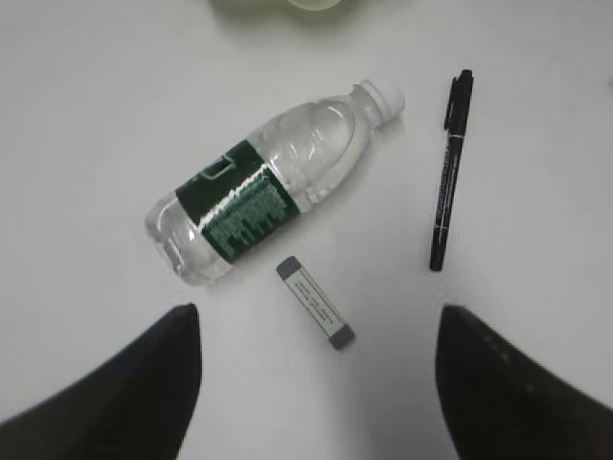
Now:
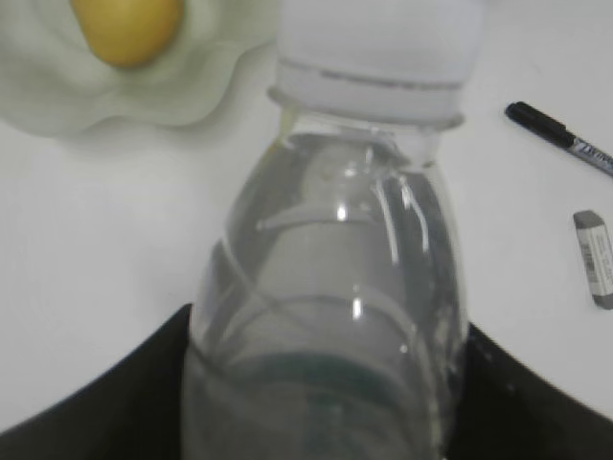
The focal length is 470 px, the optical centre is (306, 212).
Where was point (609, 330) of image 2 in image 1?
out of view
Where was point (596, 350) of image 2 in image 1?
out of view
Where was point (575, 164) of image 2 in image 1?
out of view
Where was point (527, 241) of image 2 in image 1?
[610, 201]
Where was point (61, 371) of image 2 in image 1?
[166, 186]
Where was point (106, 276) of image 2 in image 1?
[220, 126]
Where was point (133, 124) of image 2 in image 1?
[275, 19]
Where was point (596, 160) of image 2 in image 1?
out of view
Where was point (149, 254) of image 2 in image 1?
[256, 118]
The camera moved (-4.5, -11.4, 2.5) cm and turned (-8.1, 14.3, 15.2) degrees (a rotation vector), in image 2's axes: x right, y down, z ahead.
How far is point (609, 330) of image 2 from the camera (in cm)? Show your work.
Same point in image 1: out of view, so can't triangulate
Depth ≈ 32.2 cm
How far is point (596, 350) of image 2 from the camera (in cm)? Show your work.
Same point in image 1: out of view, so can't triangulate
Depth ≈ 32.0 cm
